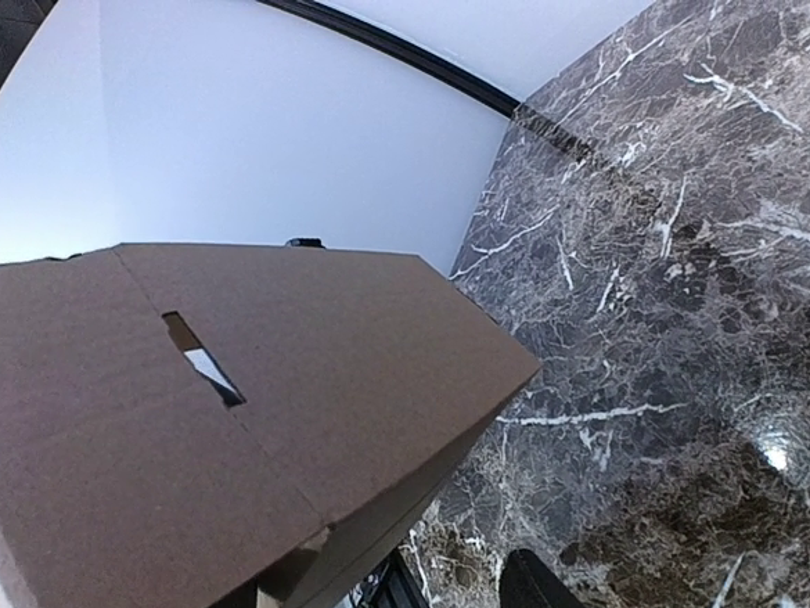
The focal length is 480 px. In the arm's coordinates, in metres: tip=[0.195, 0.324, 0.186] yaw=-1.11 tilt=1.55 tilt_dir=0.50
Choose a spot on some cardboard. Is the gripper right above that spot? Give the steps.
Cardboard: pixel (122, 499)
Spot straight below the gripper: (380, 574)
Offset right in the image ≈ 0.015 m (as if seen from straight overhead; perspective puts the point's pixel left of the landing spot)
Offset up in the image ≈ -0.014 m (as if seen from straight overhead; perspective puts the point's pixel above the landing spot)
Image right, in the arm's axes = (cos(yaw), sin(yaw)) = (cos(-1.11), sin(-1.11)) = (0.445, -0.896)
Image up, in the arm's axes = (-sin(yaw), cos(yaw)) = (0.896, 0.445)
Move = offset right * image right + offset up * image up = 0.015 * (0.445, -0.896) + (-0.014) * (0.896, 0.445) = (-0.006, -0.020) m
New position = tip + move = (0.195, 0.324) + (-0.006, -0.020) = (0.189, 0.304) m
Distance to move = sqrt((-0.006)^2 + (-0.020)^2) = 0.021 m
Lined up (within 0.02 m)? 0.021 >= 0.02, so no
